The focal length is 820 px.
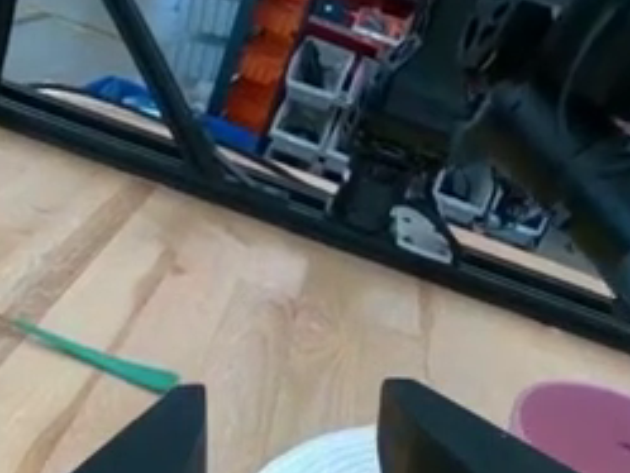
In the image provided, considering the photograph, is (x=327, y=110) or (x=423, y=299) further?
(x=327, y=110)

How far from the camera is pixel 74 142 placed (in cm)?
70.2

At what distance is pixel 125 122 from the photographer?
2.473 feet

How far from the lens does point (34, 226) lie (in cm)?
54.9

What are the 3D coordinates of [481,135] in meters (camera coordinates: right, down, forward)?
(0.082, -0.051, 0.430)

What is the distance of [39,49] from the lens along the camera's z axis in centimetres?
337.7

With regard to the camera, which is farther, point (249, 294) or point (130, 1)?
point (130, 1)

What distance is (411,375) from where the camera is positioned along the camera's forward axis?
1.806 feet

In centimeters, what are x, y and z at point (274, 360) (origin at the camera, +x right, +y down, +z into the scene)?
(-2.7, 7.7, 50.3)

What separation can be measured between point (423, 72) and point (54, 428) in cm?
40.2

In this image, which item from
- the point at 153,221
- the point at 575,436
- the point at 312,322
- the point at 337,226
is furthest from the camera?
the point at 337,226

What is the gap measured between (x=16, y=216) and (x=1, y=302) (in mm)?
121

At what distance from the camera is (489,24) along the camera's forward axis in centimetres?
44.3

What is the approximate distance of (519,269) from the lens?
760 millimetres

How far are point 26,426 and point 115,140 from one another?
0.395m

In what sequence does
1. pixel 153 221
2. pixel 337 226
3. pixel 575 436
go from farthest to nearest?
pixel 337 226 > pixel 153 221 > pixel 575 436

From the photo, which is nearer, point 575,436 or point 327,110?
point 575,436

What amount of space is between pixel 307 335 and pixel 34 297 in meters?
0.183

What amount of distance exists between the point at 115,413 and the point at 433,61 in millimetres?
376

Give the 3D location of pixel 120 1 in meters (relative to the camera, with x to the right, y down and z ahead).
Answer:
(-0.161, -0.192, 0.659)

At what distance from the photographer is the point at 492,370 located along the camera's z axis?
60.4cm

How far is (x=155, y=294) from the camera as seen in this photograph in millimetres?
525

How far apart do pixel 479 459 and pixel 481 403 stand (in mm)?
487
